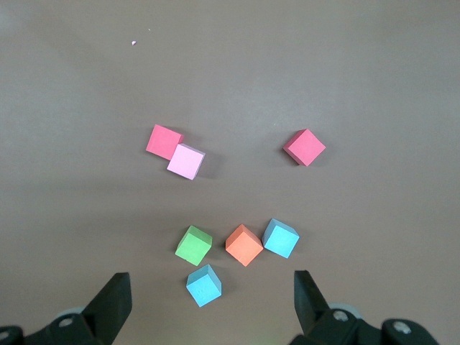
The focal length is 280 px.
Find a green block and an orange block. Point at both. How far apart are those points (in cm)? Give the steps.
Green block: pixel (195, 244), depth ≈ 61.9 cm
Orange block: pixel (243, 244), depth ≈ 62.3 cm
Difference in the image plane ≈ 10.6 cm
Depth difference = 62.3 − 61.9 = 0.4 cm
Total distance = √(difference in the image plane² + depth difference²) = √(10.6² + 0.4²) = 10.6 cm
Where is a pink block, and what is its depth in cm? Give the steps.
Location: (304, 147)
Edges: (293, 136), (315, 158)
Size in the image = √((315 − 293)² + (158 − 136)²) = 31 px
True size ≈ 6.5 cm
Distance = focal length × true size / size in the image = 280 × 6.5 / 31 = 58.7 cm
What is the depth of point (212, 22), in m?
0.618
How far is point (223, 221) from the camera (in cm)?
67.5
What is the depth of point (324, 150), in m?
0.658
